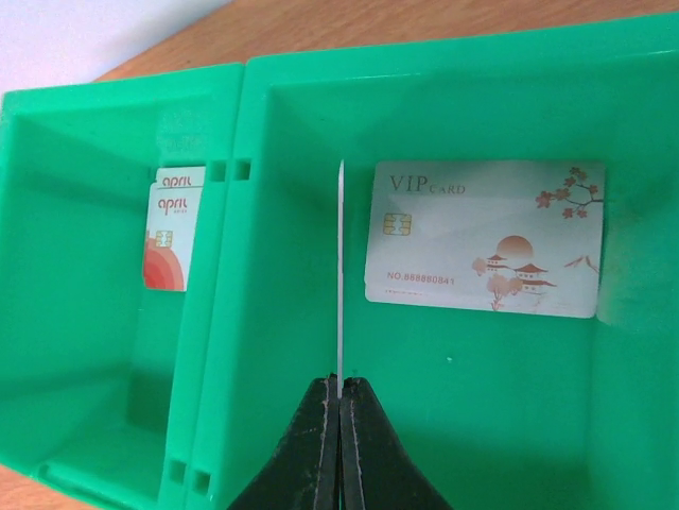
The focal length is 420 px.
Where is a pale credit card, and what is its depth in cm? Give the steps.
Location: (493, 236)
Edges: (370, 224), (601, 240)
Apparent size = √((601 - 370)² + (240 - 224)²) = 232 px
Physical size ≈ 8.5 cm
Depth = focal length · physical size / apparent size = 420 · 8.5 / 232 = 15.4 cm
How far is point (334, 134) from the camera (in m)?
0.147
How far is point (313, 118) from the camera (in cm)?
13.8
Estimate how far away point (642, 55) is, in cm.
8.9
